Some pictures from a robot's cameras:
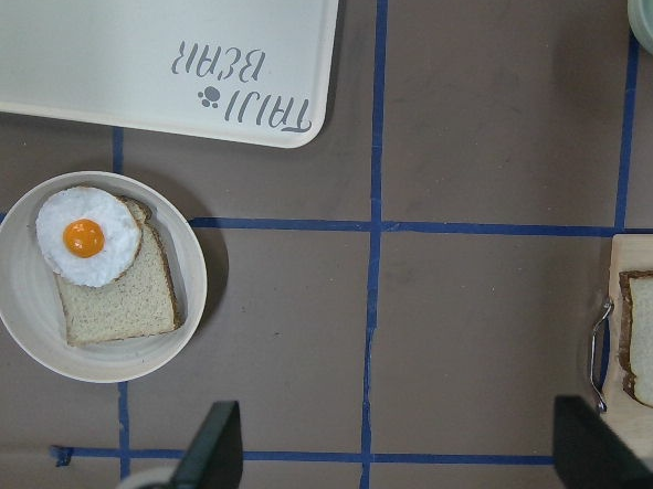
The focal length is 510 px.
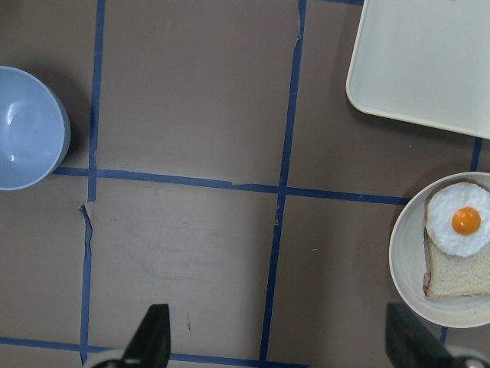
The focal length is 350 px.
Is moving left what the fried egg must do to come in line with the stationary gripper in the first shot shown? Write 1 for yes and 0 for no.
0
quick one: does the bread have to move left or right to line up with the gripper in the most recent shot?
left
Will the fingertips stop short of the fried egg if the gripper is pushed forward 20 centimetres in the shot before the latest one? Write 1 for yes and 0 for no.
1
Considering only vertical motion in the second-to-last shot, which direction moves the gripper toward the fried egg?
up
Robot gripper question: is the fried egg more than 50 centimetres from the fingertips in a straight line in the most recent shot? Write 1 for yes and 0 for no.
0
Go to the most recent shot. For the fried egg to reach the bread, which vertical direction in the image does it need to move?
down
